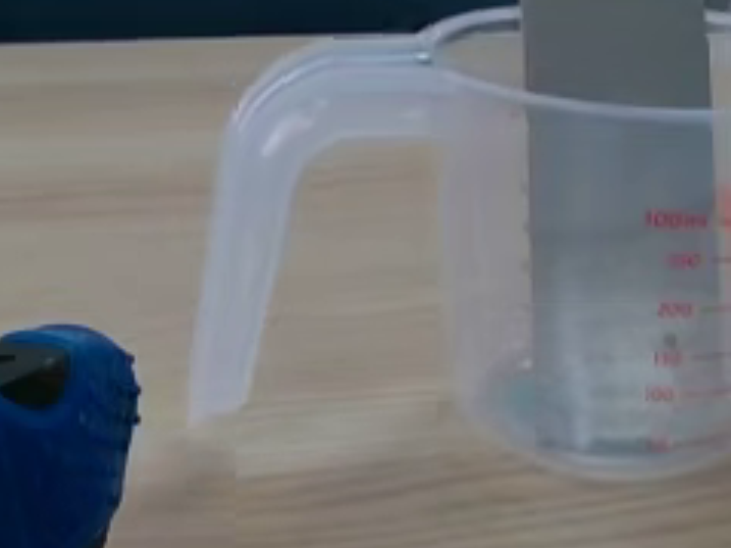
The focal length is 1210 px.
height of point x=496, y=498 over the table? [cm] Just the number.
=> 0.0
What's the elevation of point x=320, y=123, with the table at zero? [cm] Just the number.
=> 7.5
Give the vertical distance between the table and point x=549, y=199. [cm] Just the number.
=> 7.0
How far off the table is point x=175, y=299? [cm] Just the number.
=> 0.0
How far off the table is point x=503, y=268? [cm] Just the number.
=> 5.3
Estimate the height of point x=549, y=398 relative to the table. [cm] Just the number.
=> 2.4
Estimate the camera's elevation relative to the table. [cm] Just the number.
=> 14.5
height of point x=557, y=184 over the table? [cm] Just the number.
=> 7.3
